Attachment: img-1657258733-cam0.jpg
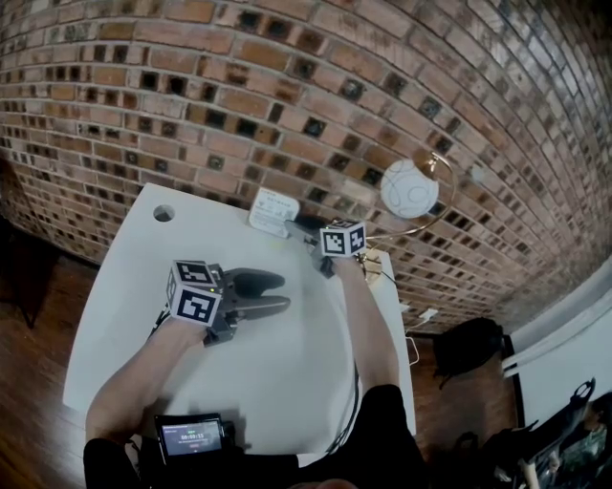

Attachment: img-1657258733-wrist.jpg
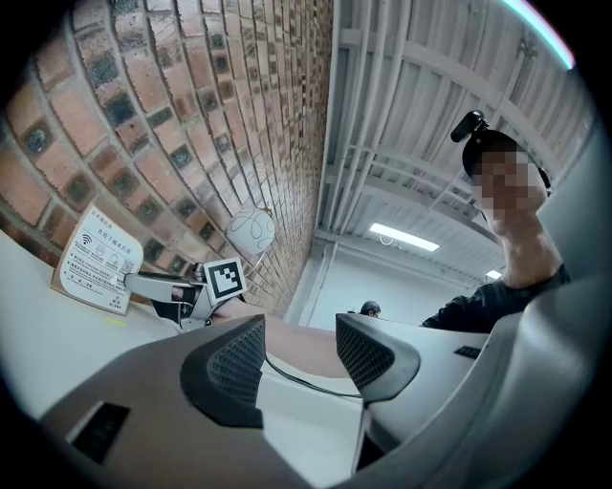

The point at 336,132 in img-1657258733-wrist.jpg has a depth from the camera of 1.65 metres.
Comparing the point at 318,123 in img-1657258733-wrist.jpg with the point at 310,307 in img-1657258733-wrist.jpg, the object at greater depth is the point at 310,307 in img-1657258733-wrist.jpg.
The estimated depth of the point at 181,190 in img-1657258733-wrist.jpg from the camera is 0.25 metres.
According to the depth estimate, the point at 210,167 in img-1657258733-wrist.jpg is 0.30 metres from the camera.
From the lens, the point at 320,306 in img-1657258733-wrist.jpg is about 2.99 metres away.
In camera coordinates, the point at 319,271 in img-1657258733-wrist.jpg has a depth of 3.20 metres.
